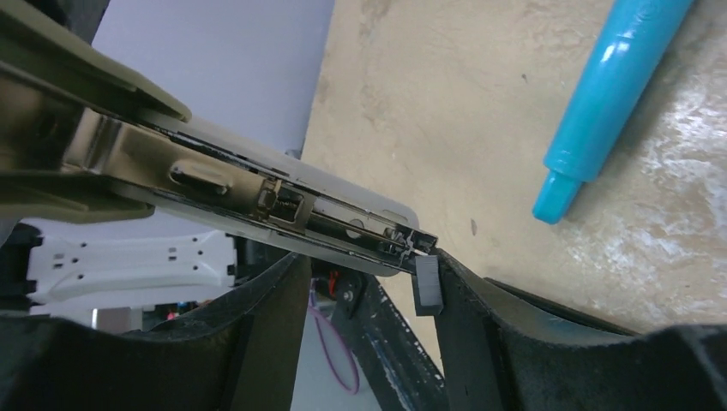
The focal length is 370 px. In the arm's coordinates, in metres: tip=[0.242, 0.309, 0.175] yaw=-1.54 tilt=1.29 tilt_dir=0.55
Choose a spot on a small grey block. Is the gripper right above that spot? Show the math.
Small grey block: at (426, 284)
Spot straight below the gripper: (597, 275)
Error right in the image ≈ 0.034 m (as if seen from straight overhead; perspective puts the point's pixel left of the landing spot)
Error up in the image ≈ -0.002 m
Image right, in the arm's axes = (cos(yaw), sin(yaw)) = (cos(-1.54), sin(-1.54)) = (0.031, -1.000)
Image up, in the arm's axes = (-sin(yaw), cos(yaw)) = (1.000, 0.031)
Move = error right × image right + error up × image up = 0.034 × (0.031, -1.000) + (-0.002) × (1.000, 0.031) = (-0.001, -0.034) m
Target = tip + move = (0.242, 0.309) + (-0.001, -0.034) = (0.241, 0.275) m
Distance to move = √((-0.001)² + (-0.034)²) = 0.034 m
Lined up (within 0.02 m)? 0.034 ≥ 0.02, so no
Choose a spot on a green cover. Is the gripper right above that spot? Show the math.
Green cover: at (86, 81)
Spot straight below the gripper: (597, 275)
Error right in the image ≈ 0.039 m (as if seen from straight overhead; perspective puts the point's pixel left of the landing spot)
Error up in the image ≈ 0.041 m
Image right, in the arm's axes = (cos(yaw), sin(yaw)) = (cos(-1.54), sin(-1.54)) = (0.031, -1.000)
Image up, in the arm's axes = (-sin(yaw), cos(yaw)) = (1.000, 0.031)
Move = error right × image right + error up × image up = 0.039 × (0.031, -1.000) + 0.041 × (1.000, 0.031) = (0.042, -0.038) m
Target = tip + move = (0.242, 0.309) + (0.042, -0.038) = (0.284, 0.271) m
Distance to move = √(0.042² + (-0.038)²) = 0.057 m
Lined up (within 0.02 m)? 0.057 ≥ 0.02, so no
